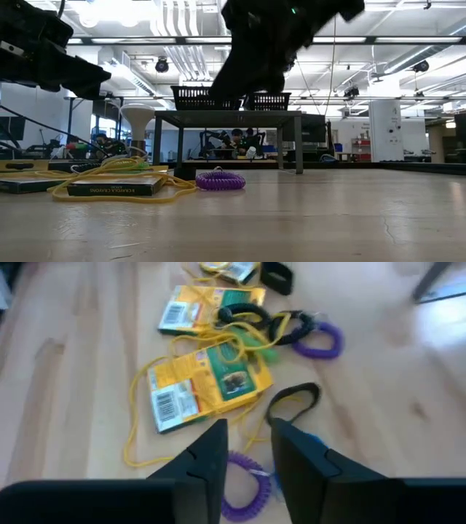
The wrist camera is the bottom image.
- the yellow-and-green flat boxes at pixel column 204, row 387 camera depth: 0.226 m
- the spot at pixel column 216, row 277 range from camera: 0.309 m
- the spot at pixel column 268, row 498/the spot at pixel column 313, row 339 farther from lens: The spot at pixel column 313, row 339
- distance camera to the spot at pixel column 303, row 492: 0.073 m
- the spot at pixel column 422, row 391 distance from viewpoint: 0.217 m
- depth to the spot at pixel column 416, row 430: 0.202 m
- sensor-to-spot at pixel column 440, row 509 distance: 0.035 m
